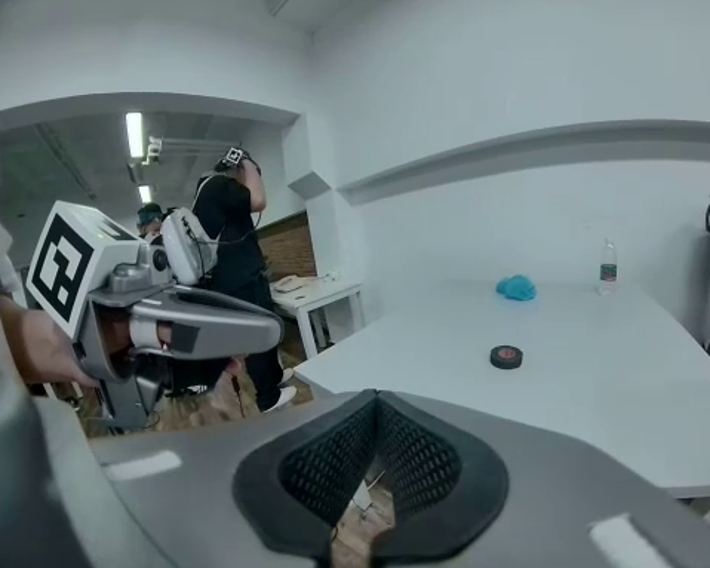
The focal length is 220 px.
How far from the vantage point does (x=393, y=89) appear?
3.745 ft

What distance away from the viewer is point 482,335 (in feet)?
1.82

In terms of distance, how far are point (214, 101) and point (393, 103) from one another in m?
1.20

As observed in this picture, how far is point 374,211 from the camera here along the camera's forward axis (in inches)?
64.27

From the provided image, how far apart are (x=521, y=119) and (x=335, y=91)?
1.39 meters

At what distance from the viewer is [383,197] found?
1.55 meters

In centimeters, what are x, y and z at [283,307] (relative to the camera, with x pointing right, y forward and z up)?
(-44.9, 139.2, -14.8)

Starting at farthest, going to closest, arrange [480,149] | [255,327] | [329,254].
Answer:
[329,254] > [480,149] > [255,327]

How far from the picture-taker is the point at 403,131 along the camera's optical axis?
1178 mm

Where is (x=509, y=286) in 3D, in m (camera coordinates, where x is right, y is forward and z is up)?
(0.597, 0.754, -0.012)

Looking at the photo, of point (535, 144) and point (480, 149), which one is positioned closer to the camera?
point (535, 144)

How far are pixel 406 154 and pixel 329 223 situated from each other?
0.81 m

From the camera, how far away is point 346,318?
76.93 inches

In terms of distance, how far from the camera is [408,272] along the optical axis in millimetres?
1539

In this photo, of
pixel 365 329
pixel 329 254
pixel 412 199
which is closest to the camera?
pixel 365 329

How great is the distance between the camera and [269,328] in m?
0.14

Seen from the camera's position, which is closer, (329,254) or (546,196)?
(546,196)

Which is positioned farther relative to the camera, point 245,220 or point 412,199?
point 412,199

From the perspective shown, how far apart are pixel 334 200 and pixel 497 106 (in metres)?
1.25

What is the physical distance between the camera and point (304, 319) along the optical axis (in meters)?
1.30

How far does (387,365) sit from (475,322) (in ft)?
1.09

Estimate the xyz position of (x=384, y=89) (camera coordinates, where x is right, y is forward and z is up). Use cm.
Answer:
(16.3, 118.1, 126.4)

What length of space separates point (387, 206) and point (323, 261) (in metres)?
0.73
